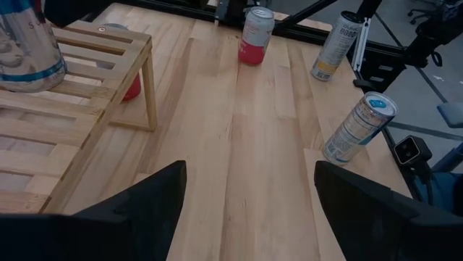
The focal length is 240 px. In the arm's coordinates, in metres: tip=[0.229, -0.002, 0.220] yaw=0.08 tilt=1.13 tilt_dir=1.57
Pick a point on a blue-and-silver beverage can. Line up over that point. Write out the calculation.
Blue-and-silver beverage can: at (32, 65)
Where the gripper would land: below the image
Gap right in the image ~ -0.173 m
Gap up in the image ~ 0.109 m
Image right, in the arm's axes = (cos(yaw), sin(yaw)) = (cos(0.08), sin(0.08)) = (0.997, 0.080)
Image up, in the arm's axes = (-sin(yaw), cos(yaw)) = (-0.080, 0.997)
Move = gap right * image right + gap up * image up = -0.173 * (0.997, 0.080) + 0.109 * (-0.080, 0.997) = (-0.181, 0.095) m
New position = tip + move = (0.229, -0.002) + (-0.181, 0.095) = (0.048, 0.093) m
Distance to move = sqrt((-0.181)**2 + 0.095**2) = 0.204 m
Lined up before the move (within 0.02 m)? 0.204 >= 0.02, so no
